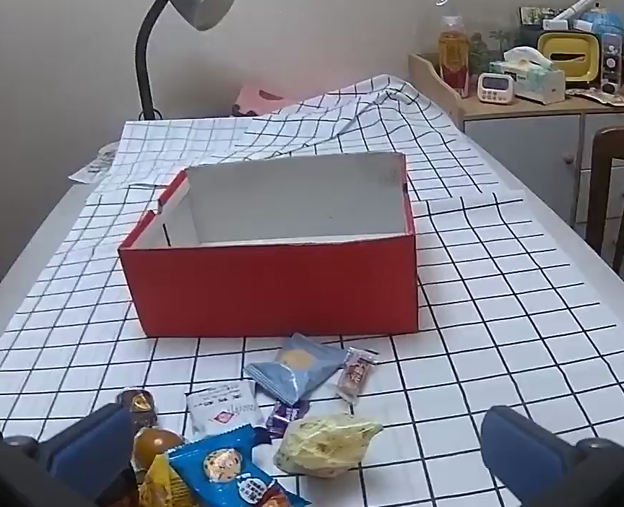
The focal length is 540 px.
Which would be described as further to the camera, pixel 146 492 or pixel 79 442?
pixel 146 492

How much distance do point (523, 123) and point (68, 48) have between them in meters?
1.087

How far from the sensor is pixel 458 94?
1.129 metres

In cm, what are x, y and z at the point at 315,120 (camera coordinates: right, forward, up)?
(0.8, 109.4, 27.5)

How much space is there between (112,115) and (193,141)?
340mm

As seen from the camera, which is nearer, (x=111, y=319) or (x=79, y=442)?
(x=79, y=442)

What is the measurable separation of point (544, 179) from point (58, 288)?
3.265 feet

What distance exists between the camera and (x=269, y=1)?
1203mm

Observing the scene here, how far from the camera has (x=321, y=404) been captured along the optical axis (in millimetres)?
444

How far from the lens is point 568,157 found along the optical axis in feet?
3.606

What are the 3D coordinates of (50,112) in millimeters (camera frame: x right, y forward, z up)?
(-680, 1255, 376)

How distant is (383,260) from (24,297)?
1.624 ft

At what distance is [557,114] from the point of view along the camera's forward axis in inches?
41.37

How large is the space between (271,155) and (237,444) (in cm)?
70.0

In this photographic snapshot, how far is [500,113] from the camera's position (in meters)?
1.042

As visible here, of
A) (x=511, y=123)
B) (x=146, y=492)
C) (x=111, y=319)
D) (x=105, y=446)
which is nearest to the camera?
(x=105, y=446)

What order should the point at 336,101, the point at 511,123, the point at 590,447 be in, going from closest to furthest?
1. the point at 590,447
2. the point at 511,123
3. the point at 336,101

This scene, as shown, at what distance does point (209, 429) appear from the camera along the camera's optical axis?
40.7cm

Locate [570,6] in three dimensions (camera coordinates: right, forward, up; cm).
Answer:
(70.9, 124.9, 69.2)

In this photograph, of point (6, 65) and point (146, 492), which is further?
point (6, 65)

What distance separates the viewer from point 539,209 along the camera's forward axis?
70.6 cm

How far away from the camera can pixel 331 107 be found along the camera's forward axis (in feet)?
3.744

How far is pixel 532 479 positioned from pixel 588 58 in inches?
53.09
